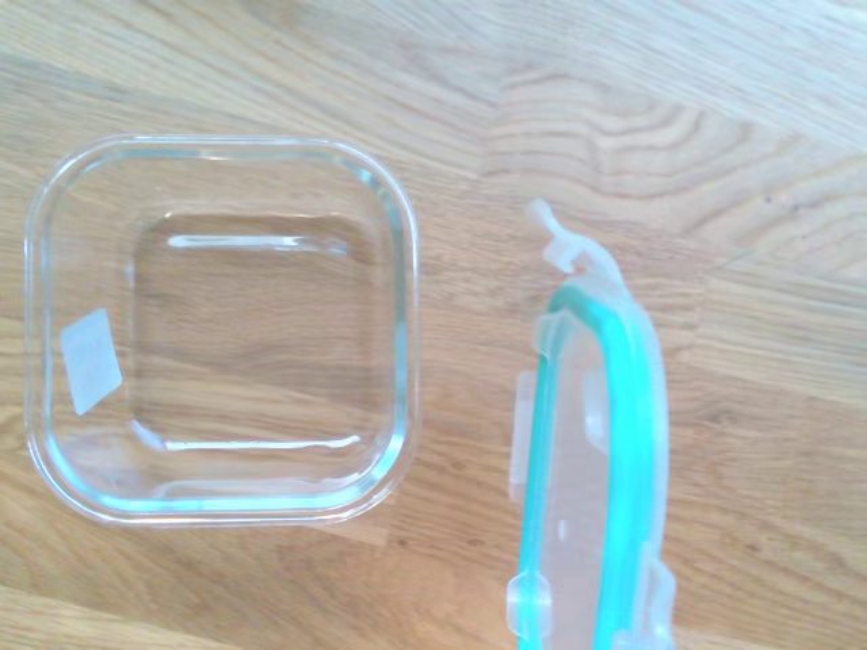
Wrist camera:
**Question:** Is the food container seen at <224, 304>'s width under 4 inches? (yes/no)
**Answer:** No.

